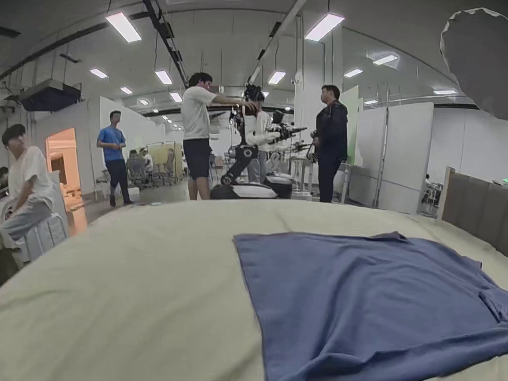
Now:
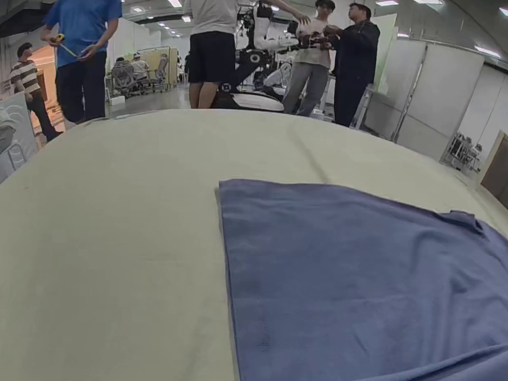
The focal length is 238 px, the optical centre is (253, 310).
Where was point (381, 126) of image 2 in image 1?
[363, 196]
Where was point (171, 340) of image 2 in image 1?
[219, 275]
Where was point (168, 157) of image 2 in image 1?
[202, 226]
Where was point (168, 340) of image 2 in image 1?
[217, 275]
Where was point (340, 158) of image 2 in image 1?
[304, 220]
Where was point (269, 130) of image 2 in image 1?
[260, 210]
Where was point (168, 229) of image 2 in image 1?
[211, 251]
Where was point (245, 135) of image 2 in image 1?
[244, 214]
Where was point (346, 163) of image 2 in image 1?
[307, 222]
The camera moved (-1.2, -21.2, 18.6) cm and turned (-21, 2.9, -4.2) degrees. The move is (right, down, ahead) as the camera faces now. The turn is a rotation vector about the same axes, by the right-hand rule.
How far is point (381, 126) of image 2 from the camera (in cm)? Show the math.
In image 1: (363, 196)
Lens distortion: too large to triangulate
Estimated depth ≈ 259.1 cm
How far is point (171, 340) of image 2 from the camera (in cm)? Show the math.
In image 1: (219, 275)
Lens distortion: small
With the camera's turn undone = (219, 275) rotated by (21, -2.9, 4.2) degrees = (207, 172)
Parallax in y = 172 - 340 = -168 px
Pixels from centre = 172 - 310 = -138 px
Depth = (focal length * move down - pixels from centre * move ahead) / parallax = (238 * (-21.2) - (-138) * 18.6) / (-168) = (-5045.6 - (-2566.8)) / (-168) = -2478.8 / (-168) = 14.8 cm
